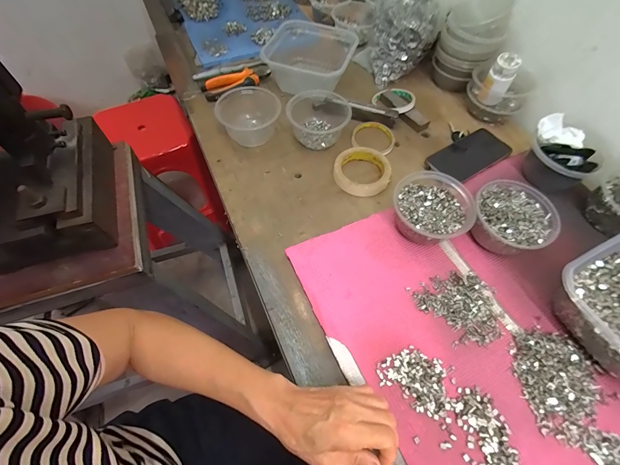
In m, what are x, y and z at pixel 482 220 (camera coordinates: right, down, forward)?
(0.246, -0.018, 0.439)

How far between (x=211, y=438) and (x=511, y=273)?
1.717ft

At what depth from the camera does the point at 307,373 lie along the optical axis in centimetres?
39.3

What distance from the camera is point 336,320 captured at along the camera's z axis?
0.417m

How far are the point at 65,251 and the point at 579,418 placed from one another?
0.733 meters

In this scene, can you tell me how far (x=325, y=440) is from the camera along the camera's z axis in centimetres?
29.4

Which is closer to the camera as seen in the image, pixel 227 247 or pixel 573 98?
pixel 573 98

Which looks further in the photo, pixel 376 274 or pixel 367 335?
pixel 376 274

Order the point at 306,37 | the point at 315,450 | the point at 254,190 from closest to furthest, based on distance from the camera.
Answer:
the point at 315,450 < the point at 254,190 < the point at 306,37

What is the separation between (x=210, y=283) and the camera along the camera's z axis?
1.096 metres

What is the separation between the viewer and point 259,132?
579 millimetres

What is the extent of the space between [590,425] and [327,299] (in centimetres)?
33.5

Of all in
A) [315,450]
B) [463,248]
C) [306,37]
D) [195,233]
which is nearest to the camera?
[315,450]

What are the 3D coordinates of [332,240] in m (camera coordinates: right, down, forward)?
(0.035, 0.013, 0.474)

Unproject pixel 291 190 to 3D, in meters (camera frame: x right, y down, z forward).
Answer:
(-0.032, -0.073, 0.538)

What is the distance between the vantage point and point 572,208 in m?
0.514

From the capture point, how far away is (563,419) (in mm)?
357

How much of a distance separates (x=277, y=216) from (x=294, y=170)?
0.332ft

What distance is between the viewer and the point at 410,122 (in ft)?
2.006

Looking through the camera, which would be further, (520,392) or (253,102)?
(253,102)

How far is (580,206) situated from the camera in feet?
1.688

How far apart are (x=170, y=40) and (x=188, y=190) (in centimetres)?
76.8

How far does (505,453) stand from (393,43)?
69.6 centimetres
